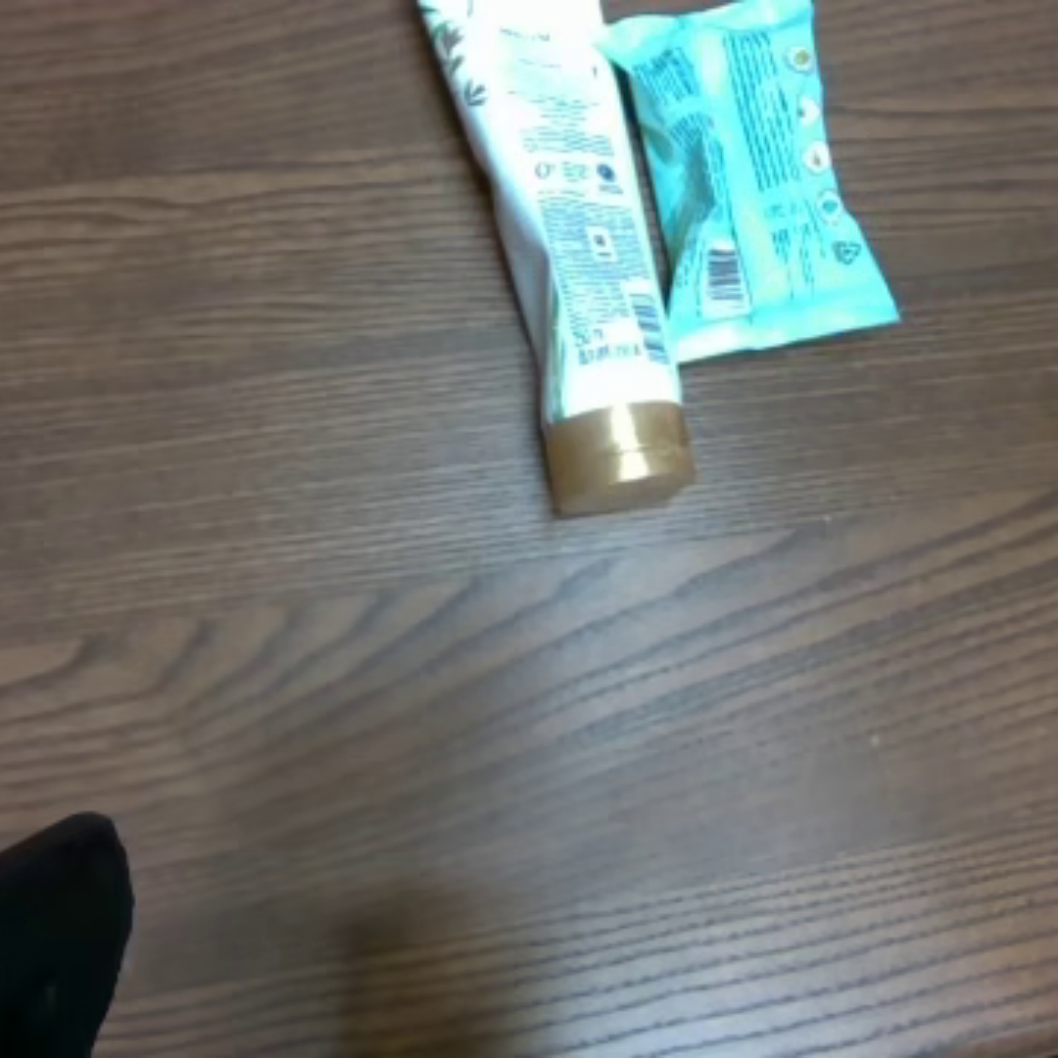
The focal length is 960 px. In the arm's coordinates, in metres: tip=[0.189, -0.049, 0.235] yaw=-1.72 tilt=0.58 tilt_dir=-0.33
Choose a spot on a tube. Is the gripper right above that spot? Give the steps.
Tube: at (512, 45)
Going straight down, the gripper lands at: (525, 706)
Gap right in the picture ≈ -0.011 m
Gap up in the picture ≈ 0.230 m
Picture right, in the arm's axes = (cos(yaw), sin(yaw)) = (cos(-1.72), sin(-1.72)) = (-0.149, -0.989)
Picture up, in the arm's axes = (-sin(yaw), cos(yaw)) = (0.989, -0.149)
Move = gap right · picture right + gap up · picture up = -0.011 · (-0.149, -0.989) + 0.230 · (0.989, -0.149) = (0.229, -0.023) m
Target = tip + move = (0.189, -0.049) + (0.229, -0.023) = (0.418, -0.072) m
Distance to move = √(0.229² + (-0.023)²) = 0.230 m
Lined up (within 0.02 m)? 0.230 ≥ 0.02, so no
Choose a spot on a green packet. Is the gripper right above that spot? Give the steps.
Green packet: at (780, 283)
Going straight down, the gripper lands at: (525, 706)
Gap right in the picture ≈ 0.086 m
Gap up in the picture ≈ 0.150 m
Picture right, in the arm's axes = (cos(yaw), sin(yaw)) = (cos(-1.72), sin(-1.72)) = (-0.149, -0.989)
Picture up, in the arm's axes = (-sin(yaw), cos(yaw)) = (0.989, -0.149)
Move = gap right · picture right + gap up · picture up = 0.086 · (-0.149, -0.989) + 0.150 · (0.989, -0.149) = (0.136, -0.107) m
Target = tip + move = (0.189, -0.049) + (0.136, -0.107) = (0.325, -0.156) m
Distance to move = √(0.136² + (-0.107)²) = 0.173 m
Lined up (within 0.02 m)? 0.173 ≥ 0.02, so no
